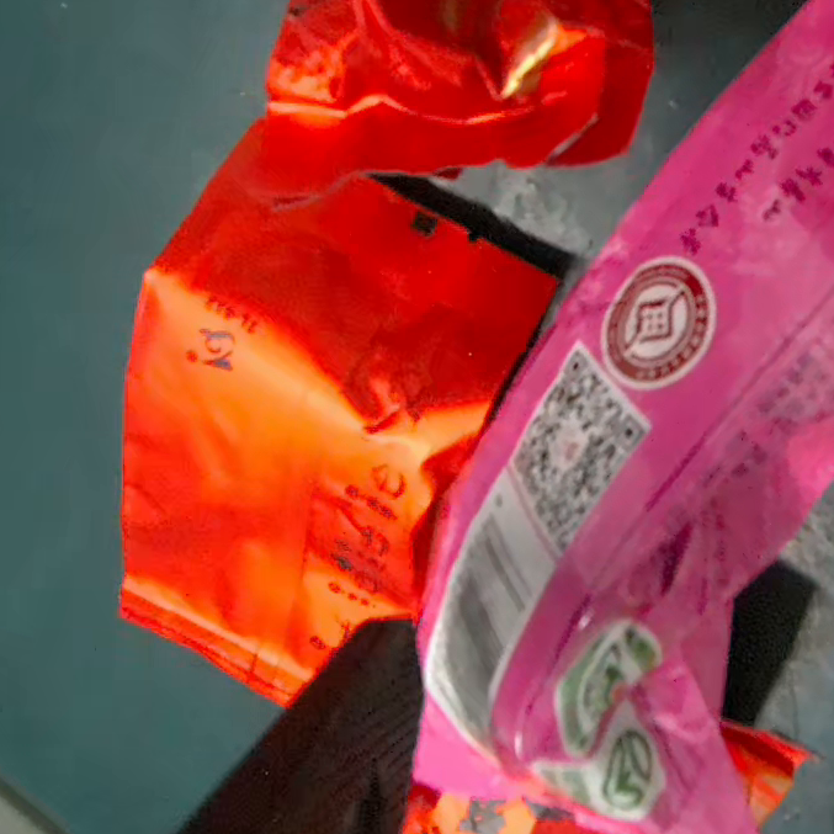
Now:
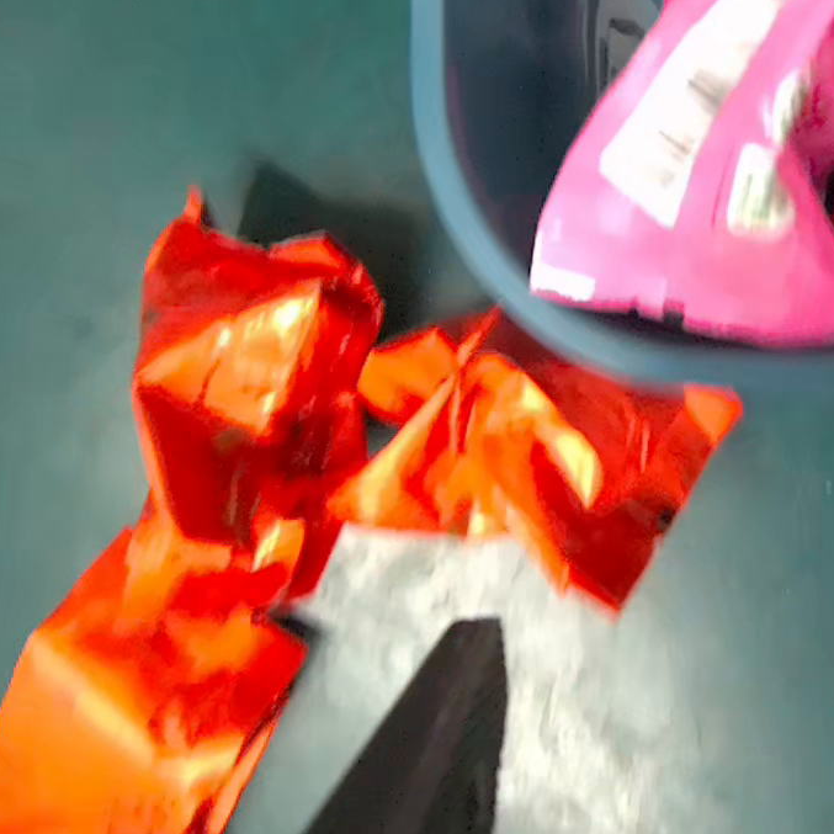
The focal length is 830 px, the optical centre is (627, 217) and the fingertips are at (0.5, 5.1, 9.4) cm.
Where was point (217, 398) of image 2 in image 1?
out of view
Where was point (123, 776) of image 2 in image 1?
[322, 455]
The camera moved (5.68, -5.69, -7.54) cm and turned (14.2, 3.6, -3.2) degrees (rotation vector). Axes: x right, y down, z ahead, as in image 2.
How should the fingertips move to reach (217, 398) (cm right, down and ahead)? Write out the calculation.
Match in image 1: out of view, so can't triangulate
Depth ≈ 17.1 cm
Right of the camera ≈ -8.5 cm
Down from the camera ≈ 3.5 cm
Offset = (right, down, depth) - fingertips = (-8.5, 3.5, 17.1) - (0.5, 5.1, 9.4) = (-9.0, -1.6, 7.7) cm
Between the fingers? no
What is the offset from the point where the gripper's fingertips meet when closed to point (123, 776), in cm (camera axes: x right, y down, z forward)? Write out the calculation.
Match in image 1: (322, 455)
Lens distortion: small, but non-square pixels can throw off triangulation
Depth ≈ 18.7 cm
Right of the camera ≈ -11.4 cm
Down from the camera ≈ 11.8 cm
Offset = (right, down, depth) - fingertips = (-11.4, 11.8, 18.7) - (0.5, 5.1, 9.4) = (-11.9, 6.7, 9.3) cm
Between the fingers? no
